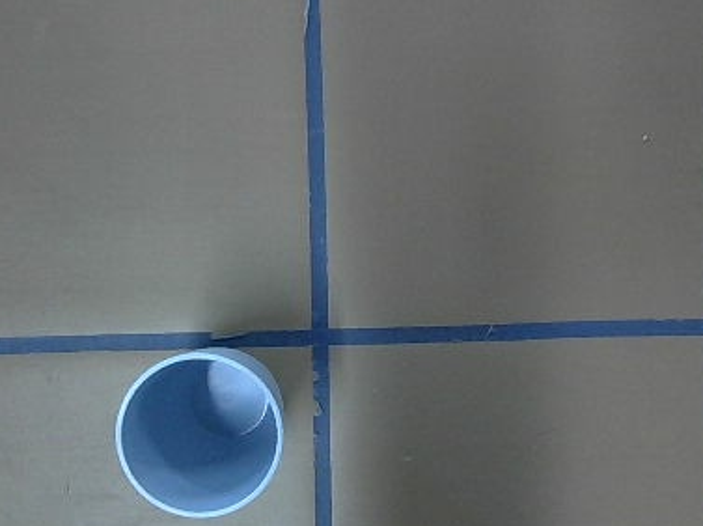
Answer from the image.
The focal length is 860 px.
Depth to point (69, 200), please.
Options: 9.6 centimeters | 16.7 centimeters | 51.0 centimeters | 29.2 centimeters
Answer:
51.0 centimeters
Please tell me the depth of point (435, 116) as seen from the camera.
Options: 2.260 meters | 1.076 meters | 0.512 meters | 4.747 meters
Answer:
0.512 meters
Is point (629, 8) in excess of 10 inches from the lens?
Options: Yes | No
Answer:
Yes
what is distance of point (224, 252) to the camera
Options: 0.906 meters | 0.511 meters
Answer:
0.511 meters
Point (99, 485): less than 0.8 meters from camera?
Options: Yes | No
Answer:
Yes
